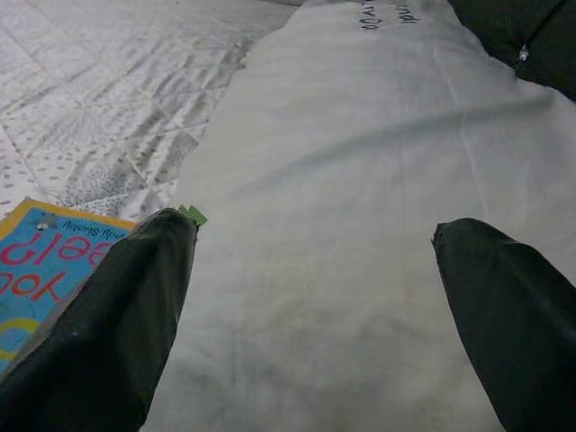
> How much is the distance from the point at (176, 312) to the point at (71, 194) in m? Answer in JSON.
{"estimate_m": 0.340}
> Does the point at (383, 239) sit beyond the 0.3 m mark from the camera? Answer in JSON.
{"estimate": false}
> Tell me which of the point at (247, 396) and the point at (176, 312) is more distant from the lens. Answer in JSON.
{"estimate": "point at (247, 396)"}
